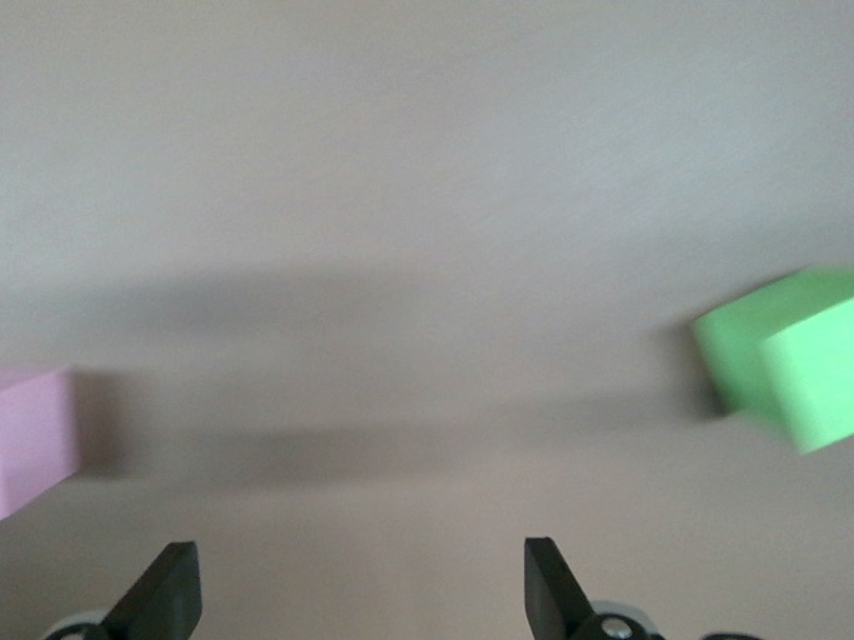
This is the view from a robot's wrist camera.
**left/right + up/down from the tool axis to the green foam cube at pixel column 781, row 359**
Right by 175 mm / up by 45 mm

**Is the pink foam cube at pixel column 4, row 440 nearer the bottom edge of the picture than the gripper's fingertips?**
No

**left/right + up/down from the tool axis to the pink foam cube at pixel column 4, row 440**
Left by 181 mm / up by 1 mm

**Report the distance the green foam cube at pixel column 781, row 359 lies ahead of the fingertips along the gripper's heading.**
75 mm

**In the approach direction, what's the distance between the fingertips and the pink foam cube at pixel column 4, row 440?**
105 mm

